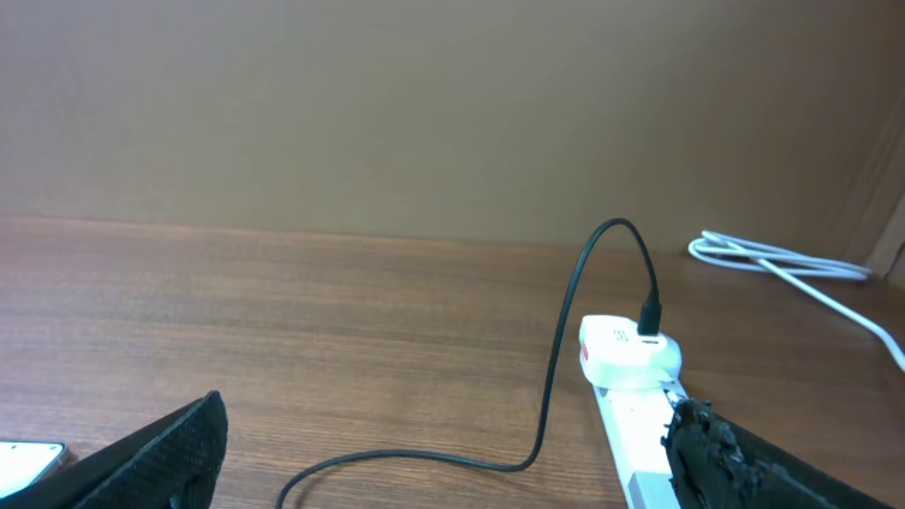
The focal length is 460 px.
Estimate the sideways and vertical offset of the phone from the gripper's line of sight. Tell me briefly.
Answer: 0.262 m left and 0.167 m down in the tool frame.
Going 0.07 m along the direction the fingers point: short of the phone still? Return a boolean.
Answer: true
